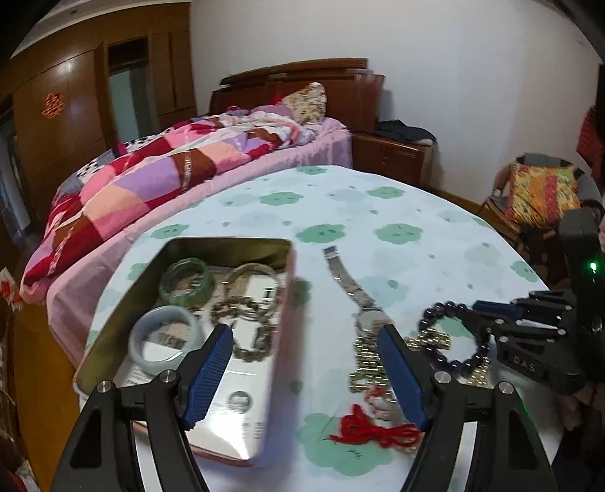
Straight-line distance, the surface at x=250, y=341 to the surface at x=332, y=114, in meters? 1.848 meters
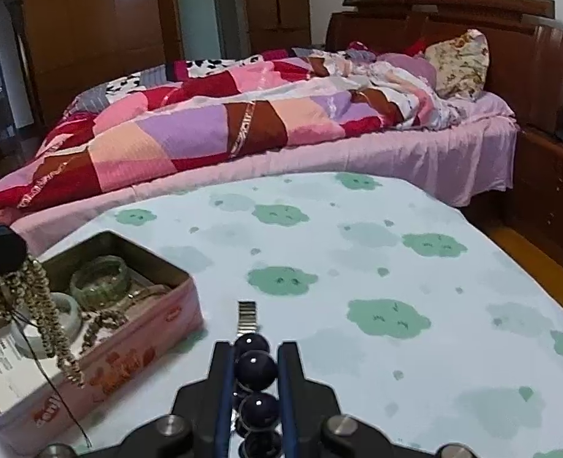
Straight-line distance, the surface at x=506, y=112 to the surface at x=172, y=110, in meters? 1.390 meters
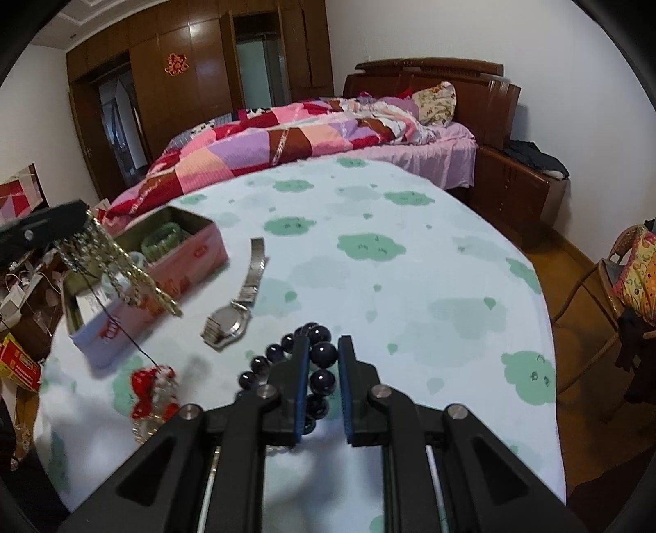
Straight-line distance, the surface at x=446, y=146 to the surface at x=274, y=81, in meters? 3.086 meters
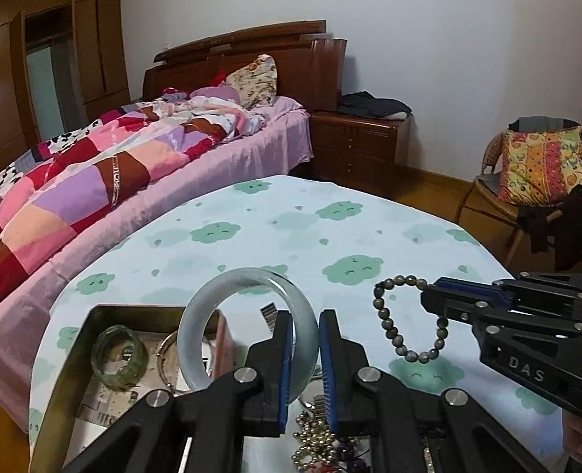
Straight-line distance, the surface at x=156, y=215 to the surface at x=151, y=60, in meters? 2.628 meters
